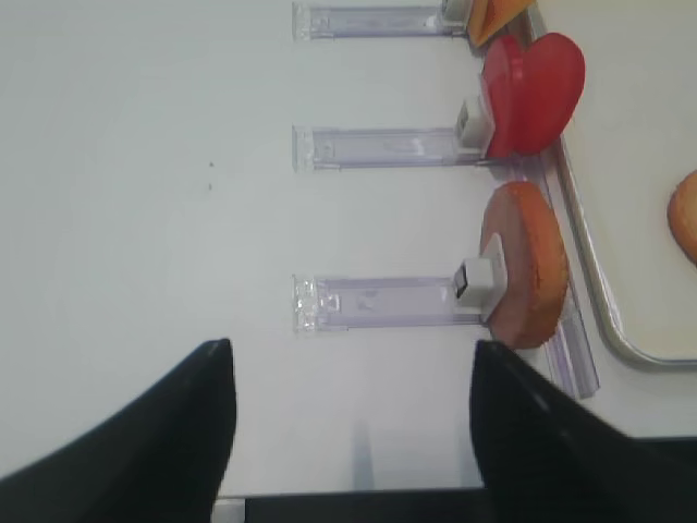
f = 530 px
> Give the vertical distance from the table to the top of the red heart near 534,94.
84 millimeters
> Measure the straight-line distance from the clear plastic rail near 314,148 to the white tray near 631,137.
254 millimeters
